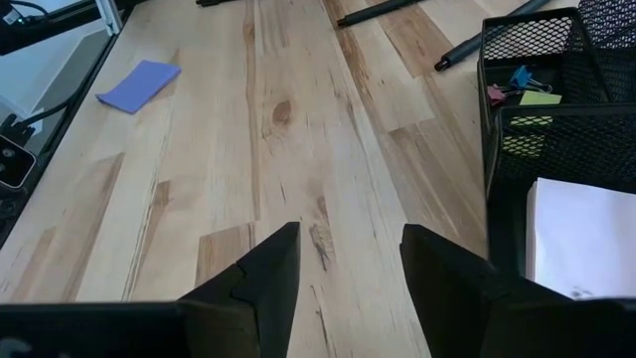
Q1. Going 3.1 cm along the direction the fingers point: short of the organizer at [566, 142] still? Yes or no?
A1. Yes.

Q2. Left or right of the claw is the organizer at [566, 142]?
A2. Right.

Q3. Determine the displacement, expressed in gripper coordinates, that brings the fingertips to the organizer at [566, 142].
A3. Right: 9.9 cm / up: 2.0 cm / forward: 4.7 cm.

